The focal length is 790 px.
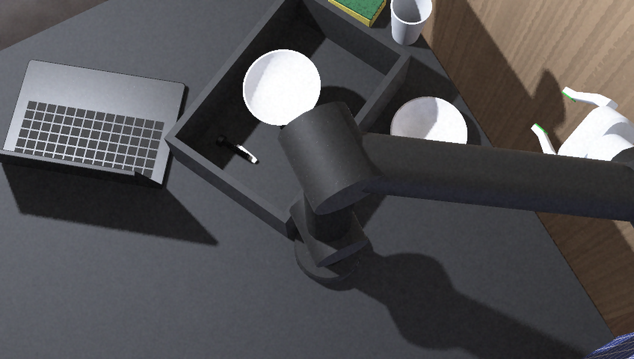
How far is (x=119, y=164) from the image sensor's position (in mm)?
1468

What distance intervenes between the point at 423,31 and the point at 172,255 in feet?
4.204

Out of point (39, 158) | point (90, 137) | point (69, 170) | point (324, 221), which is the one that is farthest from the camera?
point (90, 137)

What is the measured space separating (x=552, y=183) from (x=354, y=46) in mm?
677

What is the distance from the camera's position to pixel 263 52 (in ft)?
4.955

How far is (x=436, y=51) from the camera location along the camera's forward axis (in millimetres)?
2388

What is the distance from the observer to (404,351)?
138.0 cm

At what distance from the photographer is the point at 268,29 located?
57.46 inches

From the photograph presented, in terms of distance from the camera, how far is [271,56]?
4.636 feet

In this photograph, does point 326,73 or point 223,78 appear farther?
point 326,73

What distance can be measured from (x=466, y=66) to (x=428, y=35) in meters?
0.215

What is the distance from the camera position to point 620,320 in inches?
85.74

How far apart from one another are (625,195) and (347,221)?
37.1cm

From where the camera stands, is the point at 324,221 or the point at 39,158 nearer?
the point at 324,221

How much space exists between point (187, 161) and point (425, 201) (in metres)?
0.440

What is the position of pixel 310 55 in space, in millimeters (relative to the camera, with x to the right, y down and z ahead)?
(-12, -240, 1538)

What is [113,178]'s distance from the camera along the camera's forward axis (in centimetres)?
139.2

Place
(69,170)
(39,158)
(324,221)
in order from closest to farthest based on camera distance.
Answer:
(324,221) < (39,158) < (69,170)

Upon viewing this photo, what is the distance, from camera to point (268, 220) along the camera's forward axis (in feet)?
4.612

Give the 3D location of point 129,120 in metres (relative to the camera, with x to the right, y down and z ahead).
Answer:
(-0.352, -0.110, 1.491)

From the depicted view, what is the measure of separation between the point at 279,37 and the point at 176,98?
231 millimetres

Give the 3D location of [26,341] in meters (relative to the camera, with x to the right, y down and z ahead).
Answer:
(-0.509, 0.284, 1.389)
